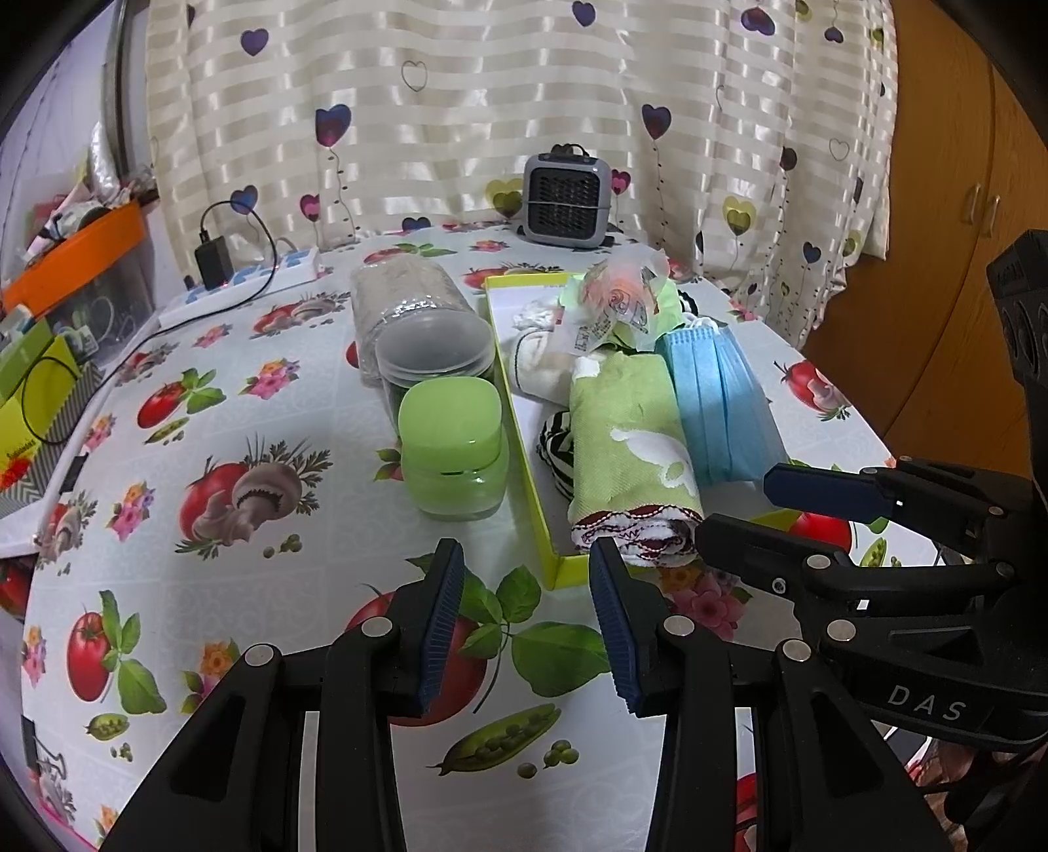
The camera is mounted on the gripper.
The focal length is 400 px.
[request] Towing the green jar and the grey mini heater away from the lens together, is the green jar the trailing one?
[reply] yes
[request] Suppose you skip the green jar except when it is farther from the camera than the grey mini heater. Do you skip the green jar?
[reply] yes
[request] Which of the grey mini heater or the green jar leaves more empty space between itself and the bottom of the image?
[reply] the grey mini heater
